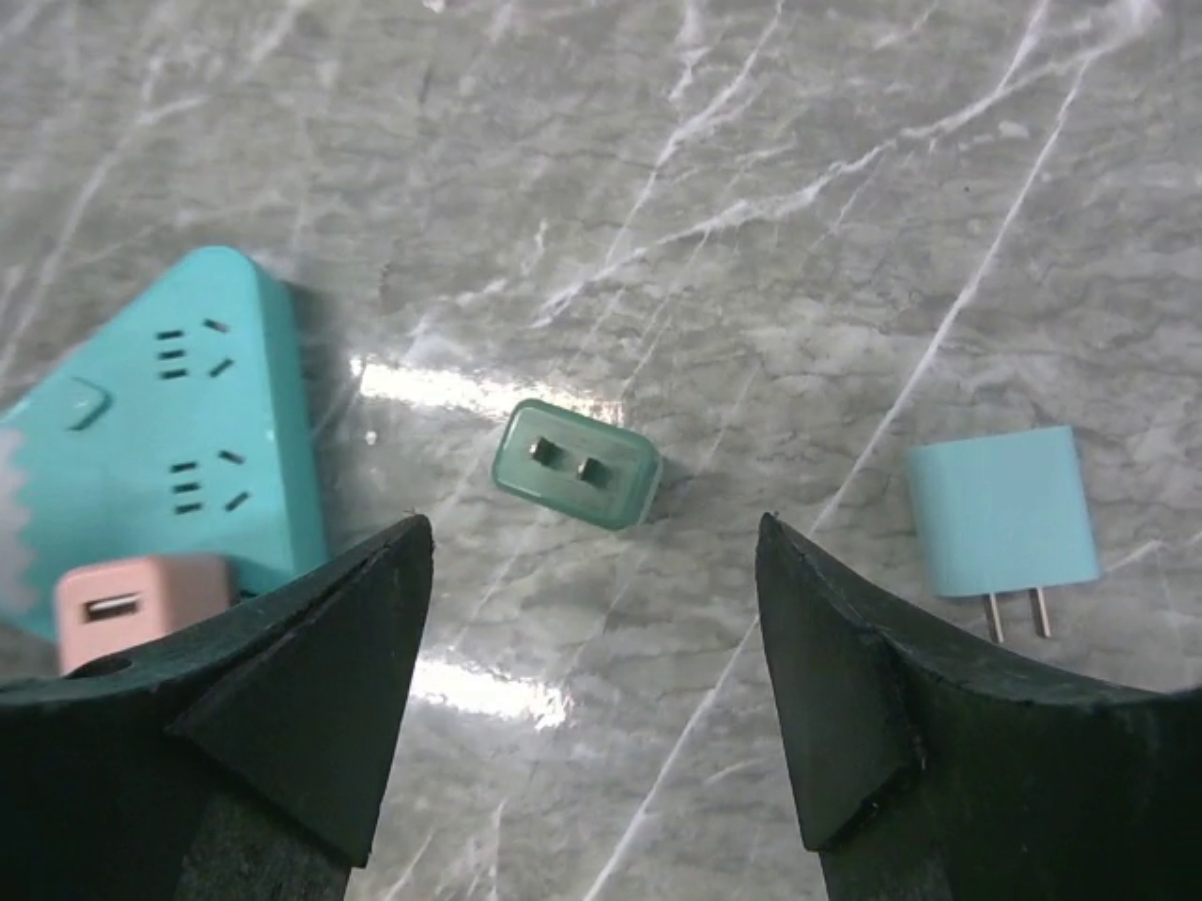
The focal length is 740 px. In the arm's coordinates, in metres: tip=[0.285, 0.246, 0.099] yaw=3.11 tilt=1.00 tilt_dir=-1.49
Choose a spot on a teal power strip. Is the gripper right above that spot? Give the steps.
Teal power strip: at (160, 442)
Going straight down, the gripper lands at: (645, 537)
Gap right in the image: about -0.142 m
Gap up in the image: about 0.028 m
Image right, in the arm's axes = (cos(yaw), sin(yaw)) = (cos(3.11), sin(3.11)) = (-1.000, 0.032)
Image up, in the arm's axes = (-sin(yaw), cos(yaw)) = (-0.032, -1.000)
Move = gap right * image right + gap up * image up = -0.142 * (-1.000, 0.032) + 0.028 * (-0.032, -1.000) = (0.141, -0.033) m
Target = tip + move = (0.285, 0.246) + (0.141, -0.033) = (0.426, 0.213) m
Length of the move = sqrt(0.141^2 + (-0.033)^2) = 0.145 m
Lined up (within 0.02 m)? 0.145 >= 0.02, so no
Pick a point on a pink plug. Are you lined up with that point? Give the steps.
Pink plug: at (119, 605)
Going straight down, the gripper lands at: (645, 537)
Gap right in the image: about -0.115 m
Gap up in the image: about -0.017 m
Image right, in the arm's axes = (cos(yaw), sin(yaw)) = (cos(3.11), sin(3.11)) = (-1.000, 0.032)
Image up, in the arm's axes = (-sin(yaw), cos(yaw)) = (-0.032, -1.000)
Move = gap right * image right + gap up * image up = -0.115 * (-1.000, 0.032) + (-0.017) * (-0.032, -1.000) = (0.116, 0.013) m
Target = tip + move = (0.285, 0.246) + (0.116, 0.013) = (0.401, 0.259) m
Length of the move = sqrt(0.116^2 + 0.013^2) = 0.117 m
Lined up (within 0.02 m)? 0.117 >= 0.02, so no
